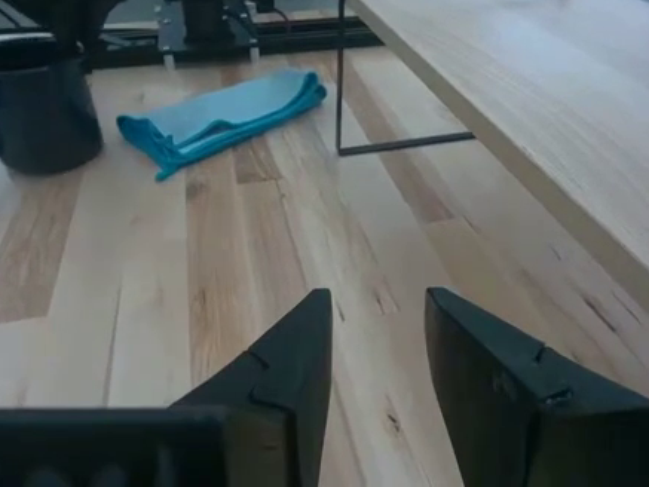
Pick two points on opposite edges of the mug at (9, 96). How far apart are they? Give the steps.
Physical size ~ 11.7 cm
Edges: (0, 42), (22, 172)
Size in the image = sqrt((22 - 0)**2 + (172 - 42)**2) = 132 px
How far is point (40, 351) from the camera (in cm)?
28.1
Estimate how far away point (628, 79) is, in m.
0.229
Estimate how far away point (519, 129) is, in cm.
19.1
